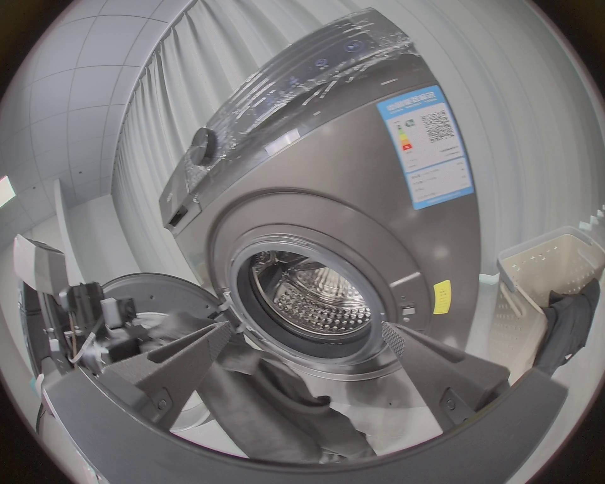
1. does the spot at (223,188) exceed 100 millimetres in distance from the camera
A: Yes
B: No
A: Yes
2. Please compare the spot at (210,310) and the spot at (220,113) and say which is nearer to the camera.
A: the spot at (210,310)
B: the spot at (220,113)
B: the spot at (220,113)
3. how far away is the spot at (231,177) from the camera in this shot
A: 130 millimetres
B: 217 millimetres
B: 217 millimetres
4. How far is the spot at (183,222) from where the picture was taken?
A: 185 millimetres
B: 322 millimetres
B: 322 millimetres
5. How far is the spot at (272,225) from where the picture was taken?
A: 89 millimetres
B: 145 millimetres
C: 238 millimetres
D: 388 millimetres
C: 238 millimetres
6. How far does the spot at (408,206) lie from the point of view of this shot?
A: 146 millimetres
B: 604 millimetres
C: 297 millimetres
A: 146 millimetres
7. Length of the straight line joining the spot at (220,113) and the spot at (231,177)?
A: 70 millimetres
B: 33 millimetres
C: 103 millimetres
D: 48 millimetres
C: 103 millimetres
